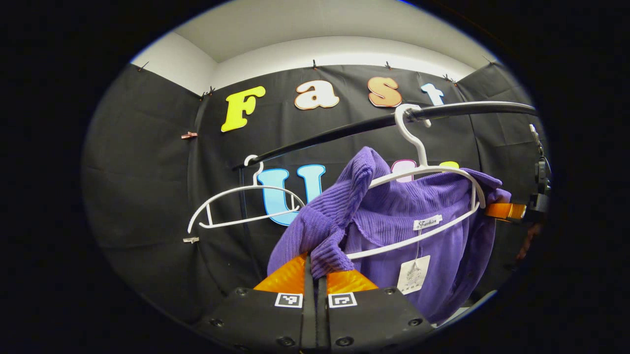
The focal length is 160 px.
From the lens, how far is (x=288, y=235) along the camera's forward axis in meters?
0.14

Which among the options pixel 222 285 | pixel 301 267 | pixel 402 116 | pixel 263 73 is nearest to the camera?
pixel 301 267

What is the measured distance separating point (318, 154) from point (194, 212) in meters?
0.81

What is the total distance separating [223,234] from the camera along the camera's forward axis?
72.6cm

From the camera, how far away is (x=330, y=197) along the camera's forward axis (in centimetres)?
13.7

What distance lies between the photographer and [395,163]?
62.8 cm

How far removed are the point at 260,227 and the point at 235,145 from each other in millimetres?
513

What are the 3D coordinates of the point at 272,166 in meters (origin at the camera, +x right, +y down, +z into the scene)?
(-0.201, -0.069, 0.725)

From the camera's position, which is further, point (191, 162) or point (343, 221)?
point (191, 162)

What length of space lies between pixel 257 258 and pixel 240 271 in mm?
194

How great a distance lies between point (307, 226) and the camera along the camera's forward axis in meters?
0.13

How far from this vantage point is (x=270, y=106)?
0.78 meters

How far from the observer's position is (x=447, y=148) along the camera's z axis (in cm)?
59.9

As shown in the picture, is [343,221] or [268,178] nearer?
[343,221]

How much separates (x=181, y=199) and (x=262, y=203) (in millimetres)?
528

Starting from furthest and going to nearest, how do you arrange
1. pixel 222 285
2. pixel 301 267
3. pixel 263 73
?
pixel 263 73 > pixel 222 285 > pixel 301 267

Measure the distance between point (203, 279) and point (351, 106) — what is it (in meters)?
1.46

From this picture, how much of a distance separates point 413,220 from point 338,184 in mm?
114

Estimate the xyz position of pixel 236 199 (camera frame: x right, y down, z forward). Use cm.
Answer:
(-39.9, 11.5, 73.2)

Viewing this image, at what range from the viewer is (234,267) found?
2.324 feet

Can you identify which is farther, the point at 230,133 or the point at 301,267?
the point at 230,133

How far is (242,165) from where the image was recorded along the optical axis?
420 millimetres

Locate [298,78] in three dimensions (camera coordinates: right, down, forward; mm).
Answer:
(-103, -720, 796)
